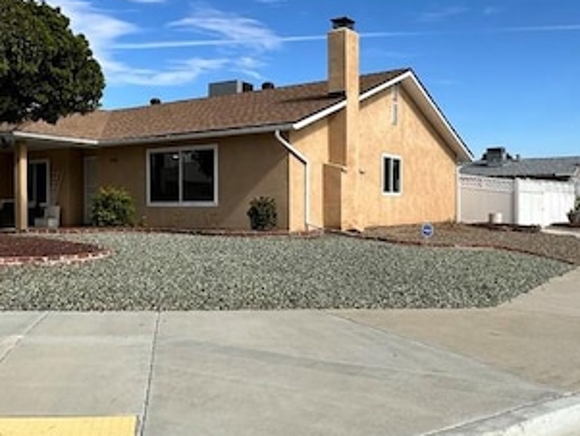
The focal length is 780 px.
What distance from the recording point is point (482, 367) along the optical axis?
7131 mm

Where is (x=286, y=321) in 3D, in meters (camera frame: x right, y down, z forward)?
(-0.06, 1.15, 8.87)

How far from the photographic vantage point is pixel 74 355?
23.0 ft

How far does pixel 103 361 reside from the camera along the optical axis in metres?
6.85

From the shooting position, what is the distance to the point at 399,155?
2449 centimetres

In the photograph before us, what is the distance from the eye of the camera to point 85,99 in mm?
13390

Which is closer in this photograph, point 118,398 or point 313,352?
point 118,398

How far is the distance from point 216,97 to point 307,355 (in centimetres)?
1803

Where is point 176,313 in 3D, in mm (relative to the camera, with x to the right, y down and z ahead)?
(-1347, 1127, 9197)

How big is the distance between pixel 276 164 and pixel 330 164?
1.88 meters

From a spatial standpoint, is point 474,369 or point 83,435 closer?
point 83,435

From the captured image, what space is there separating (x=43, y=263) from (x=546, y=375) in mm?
7851

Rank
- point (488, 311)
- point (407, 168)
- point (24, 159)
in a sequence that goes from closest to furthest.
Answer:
1. point (488, 311)
2. point (24, 159)
3. point (407, 168)

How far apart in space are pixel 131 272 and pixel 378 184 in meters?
12.5

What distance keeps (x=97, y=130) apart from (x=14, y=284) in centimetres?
1352

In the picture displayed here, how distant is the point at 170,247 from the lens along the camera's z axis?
49.5ft

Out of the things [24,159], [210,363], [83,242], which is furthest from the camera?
[24,159]

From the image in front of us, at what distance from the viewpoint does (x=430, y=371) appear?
272 inches

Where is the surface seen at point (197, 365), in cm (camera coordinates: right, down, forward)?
(-81, 129, 683)

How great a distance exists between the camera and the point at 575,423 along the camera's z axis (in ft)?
19.4

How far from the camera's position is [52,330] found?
26.3ft

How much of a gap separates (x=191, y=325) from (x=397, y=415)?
341cm

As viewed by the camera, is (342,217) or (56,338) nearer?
(56,338)
